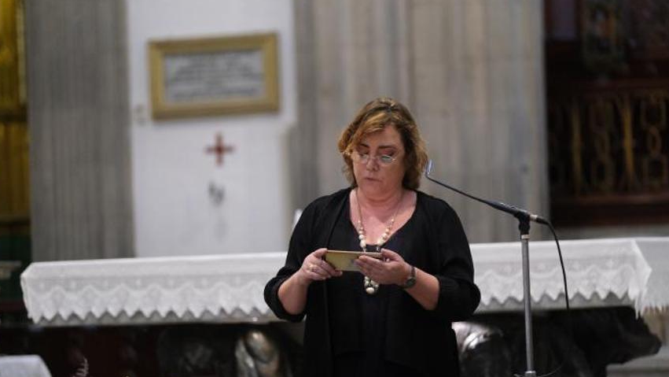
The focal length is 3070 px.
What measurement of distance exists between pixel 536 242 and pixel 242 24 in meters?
8.03

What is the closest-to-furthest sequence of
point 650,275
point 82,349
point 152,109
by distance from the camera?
point 650,275
point 82,349
point 152,109

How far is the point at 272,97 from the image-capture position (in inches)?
822

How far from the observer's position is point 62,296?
45.3ft

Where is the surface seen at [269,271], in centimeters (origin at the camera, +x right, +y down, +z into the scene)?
(-29, 36, 1342)

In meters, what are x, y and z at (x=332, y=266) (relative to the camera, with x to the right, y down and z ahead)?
(0.00, 0.21, 8.47)

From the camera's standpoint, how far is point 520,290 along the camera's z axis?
13.0 metres

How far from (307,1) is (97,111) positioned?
68.0 inches

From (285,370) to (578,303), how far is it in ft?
4.66

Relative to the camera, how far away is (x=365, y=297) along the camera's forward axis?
8890mm

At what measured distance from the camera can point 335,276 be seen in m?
8.77

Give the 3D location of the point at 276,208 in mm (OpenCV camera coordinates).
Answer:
(-393, 133, 20750)

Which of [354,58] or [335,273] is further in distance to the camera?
[354,58]

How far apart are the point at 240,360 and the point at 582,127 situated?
27.6 ft

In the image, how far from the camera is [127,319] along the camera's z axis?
13750 mm

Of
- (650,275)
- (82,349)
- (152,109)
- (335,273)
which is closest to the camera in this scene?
(335,273)

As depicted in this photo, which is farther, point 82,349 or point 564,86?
point 564,86

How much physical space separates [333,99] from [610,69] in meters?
2.23

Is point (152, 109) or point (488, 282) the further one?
point (152, 109)

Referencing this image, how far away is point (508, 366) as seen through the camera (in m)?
13.5

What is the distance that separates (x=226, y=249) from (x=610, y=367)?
331 centimetres

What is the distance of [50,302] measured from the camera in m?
13.8

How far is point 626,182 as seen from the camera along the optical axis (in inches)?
847
